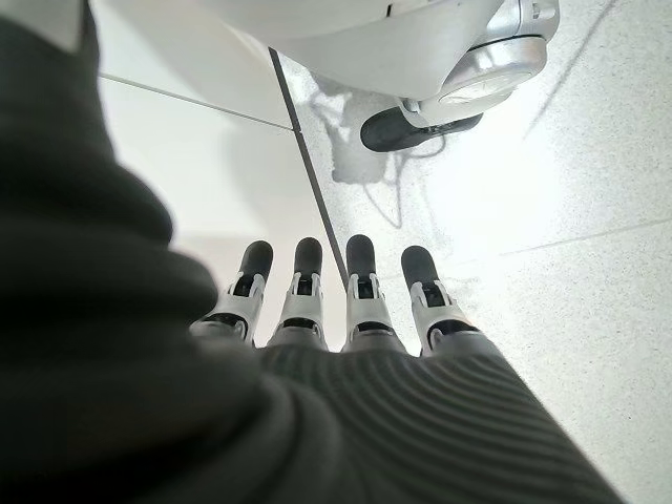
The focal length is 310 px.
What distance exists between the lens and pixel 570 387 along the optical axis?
517 millimetres

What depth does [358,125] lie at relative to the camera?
1.790 feet

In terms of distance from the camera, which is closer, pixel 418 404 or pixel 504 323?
pixel 418 404

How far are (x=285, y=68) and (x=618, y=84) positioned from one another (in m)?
0.496

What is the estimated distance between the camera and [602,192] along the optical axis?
1.488 ft

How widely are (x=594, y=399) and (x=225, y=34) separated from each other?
2.542 ft

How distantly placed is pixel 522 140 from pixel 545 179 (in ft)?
0.226

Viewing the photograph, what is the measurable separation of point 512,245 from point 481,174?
0.126 metres

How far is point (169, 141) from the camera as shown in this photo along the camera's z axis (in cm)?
26.6

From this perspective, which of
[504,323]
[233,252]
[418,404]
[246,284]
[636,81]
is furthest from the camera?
[504,323]

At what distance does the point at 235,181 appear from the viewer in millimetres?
336

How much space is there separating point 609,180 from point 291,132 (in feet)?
1.544

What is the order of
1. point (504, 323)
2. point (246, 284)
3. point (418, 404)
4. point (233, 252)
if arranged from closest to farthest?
point (418, 404) < point (246, 284) < point (233, 252) < point (504, 323)

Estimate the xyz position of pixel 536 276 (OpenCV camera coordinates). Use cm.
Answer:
(36.8, 3.6, 51.0)

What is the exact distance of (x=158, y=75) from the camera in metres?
0.271

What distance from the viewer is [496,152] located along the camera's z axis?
1.607 feet

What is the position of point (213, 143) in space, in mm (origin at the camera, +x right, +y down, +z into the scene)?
(-97, -113, 318)

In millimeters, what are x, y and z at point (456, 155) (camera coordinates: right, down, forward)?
(237, -159, 509)

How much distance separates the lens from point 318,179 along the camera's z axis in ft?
1.916

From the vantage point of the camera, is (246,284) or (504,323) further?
(504,323)

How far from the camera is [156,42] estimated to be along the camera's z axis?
0.279 meters

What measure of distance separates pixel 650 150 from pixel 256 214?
53.8 centimetres

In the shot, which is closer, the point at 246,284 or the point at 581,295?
the point at 246,284
